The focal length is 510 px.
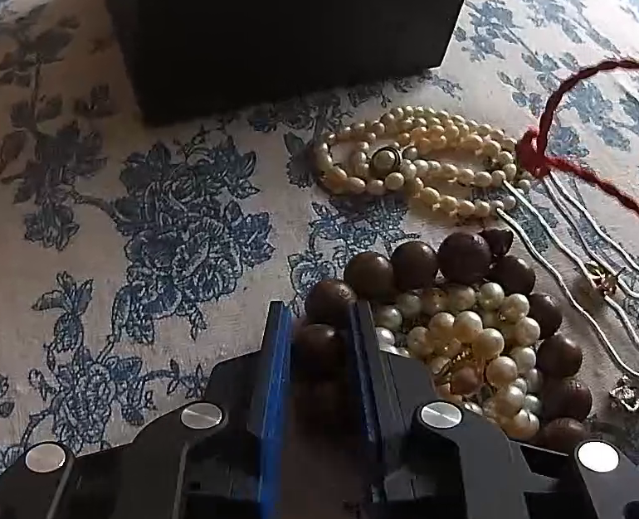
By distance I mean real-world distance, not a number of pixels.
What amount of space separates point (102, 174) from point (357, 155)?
8.5 cm

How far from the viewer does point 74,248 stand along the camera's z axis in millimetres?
138

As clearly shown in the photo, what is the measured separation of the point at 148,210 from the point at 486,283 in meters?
0.10

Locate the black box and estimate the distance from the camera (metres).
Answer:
(288, 16), 0.148 metres

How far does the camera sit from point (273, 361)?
0.327 ft

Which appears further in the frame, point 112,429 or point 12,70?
point 12,70

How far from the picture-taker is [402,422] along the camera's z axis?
0.08 metres

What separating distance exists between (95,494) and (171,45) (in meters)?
0.12

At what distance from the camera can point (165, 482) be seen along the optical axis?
0.221 feet

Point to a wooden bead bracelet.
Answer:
(454, 290)

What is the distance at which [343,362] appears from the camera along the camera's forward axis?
0.402ft

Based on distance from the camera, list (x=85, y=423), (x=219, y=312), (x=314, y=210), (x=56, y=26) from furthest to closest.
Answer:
(x=56, y=26) > (x=314, y=210) > (x=219, y=312) > (x=85, y=423)

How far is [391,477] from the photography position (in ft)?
0.24

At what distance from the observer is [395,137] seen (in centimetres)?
17.5

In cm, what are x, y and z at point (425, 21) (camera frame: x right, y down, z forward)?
(4.1, -8.9, 17.6)

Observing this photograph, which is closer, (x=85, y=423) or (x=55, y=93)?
(x=85, y=423)

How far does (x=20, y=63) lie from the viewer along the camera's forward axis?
0.577ft

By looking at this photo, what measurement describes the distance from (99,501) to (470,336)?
3.66 inches

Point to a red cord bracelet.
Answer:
(636, 157)

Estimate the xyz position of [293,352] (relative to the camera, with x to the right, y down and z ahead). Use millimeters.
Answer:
(-6, 23, 125)
